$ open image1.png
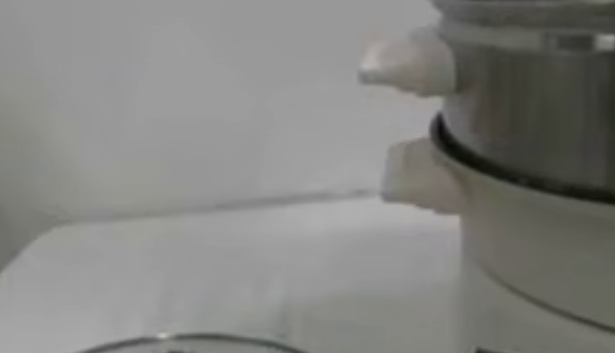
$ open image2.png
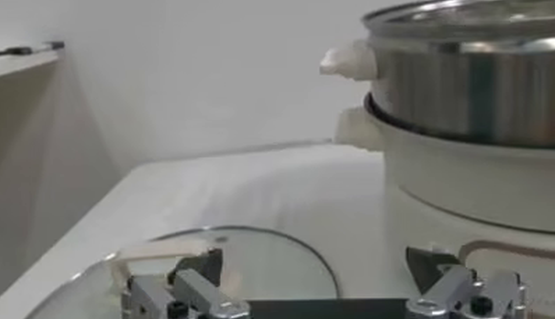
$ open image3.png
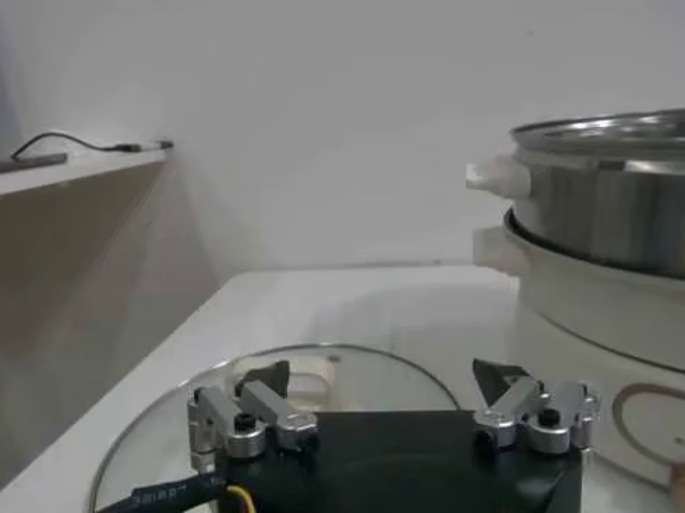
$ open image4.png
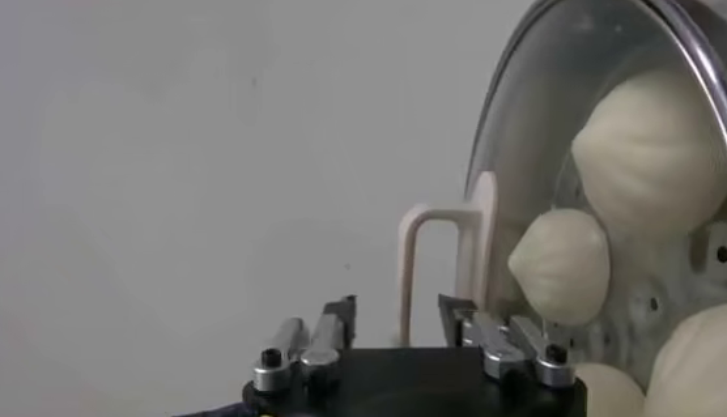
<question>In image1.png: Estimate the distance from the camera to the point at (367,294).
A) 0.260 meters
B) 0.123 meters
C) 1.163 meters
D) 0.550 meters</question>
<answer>D) 0.550 meters</answer>
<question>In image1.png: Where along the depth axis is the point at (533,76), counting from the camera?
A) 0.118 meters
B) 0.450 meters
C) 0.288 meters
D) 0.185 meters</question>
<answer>C) 0.288 meters</answer>
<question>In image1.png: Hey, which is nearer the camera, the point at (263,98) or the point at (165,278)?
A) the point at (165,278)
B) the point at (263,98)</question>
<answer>A) the point at (165,278)</answer>
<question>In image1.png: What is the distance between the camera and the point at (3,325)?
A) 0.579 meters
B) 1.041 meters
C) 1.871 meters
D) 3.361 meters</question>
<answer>A) 0.579 meters</answer>
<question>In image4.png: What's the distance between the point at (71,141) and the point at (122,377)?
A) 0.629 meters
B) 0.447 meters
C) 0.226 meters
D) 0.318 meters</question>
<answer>D) 0.318 meters</answer>
